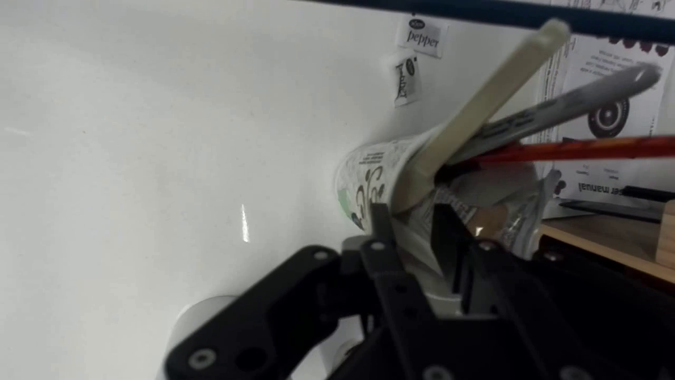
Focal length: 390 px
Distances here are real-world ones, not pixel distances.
Compute the norm of the vector from pixel x=65, y=203 to pixel x=623, y=108.
approx 43.6 centimetres

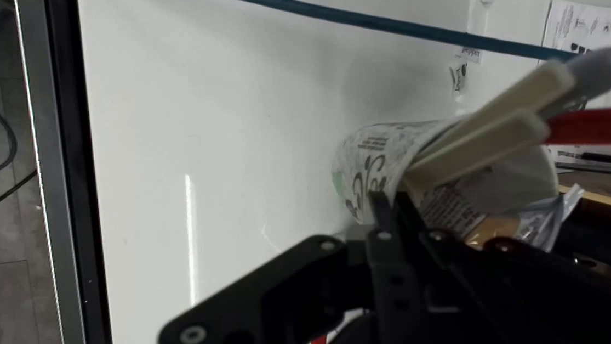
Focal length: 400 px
Compute the norm of the vector from pixel x=226, y=72 to pixel x=588, y=151.
approx 47.2 centimetres

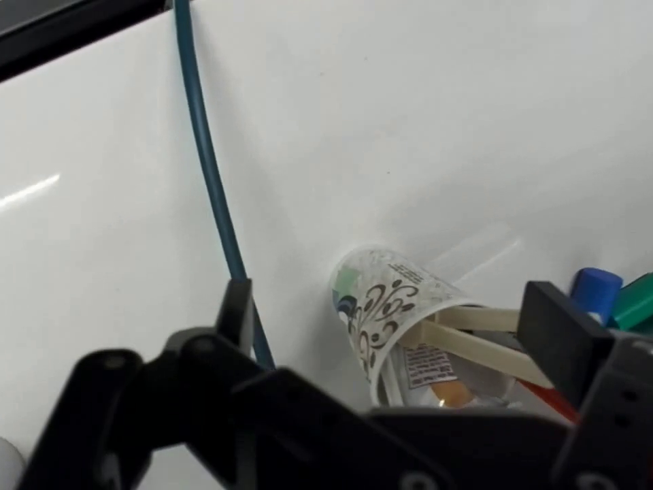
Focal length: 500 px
Compute the norm of the vector from pixel x=546, y=188 to pixel x=370, y=42.
approx 18.0 centimetres

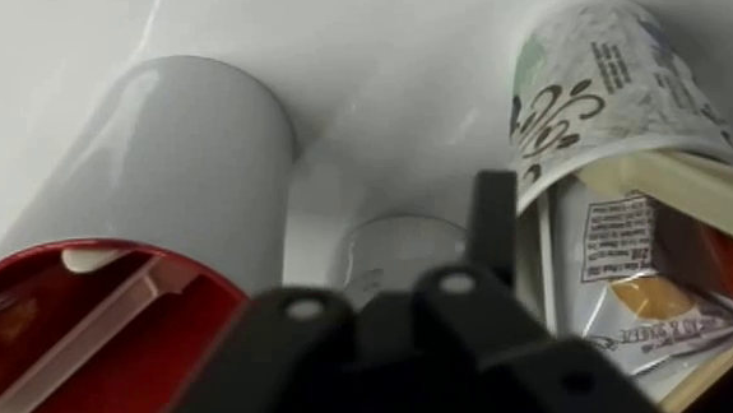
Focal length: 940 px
Compute the norm of the vector from pixel x=567, y=403 to pixel x=126, y=380.
approx 26.2 centimetres

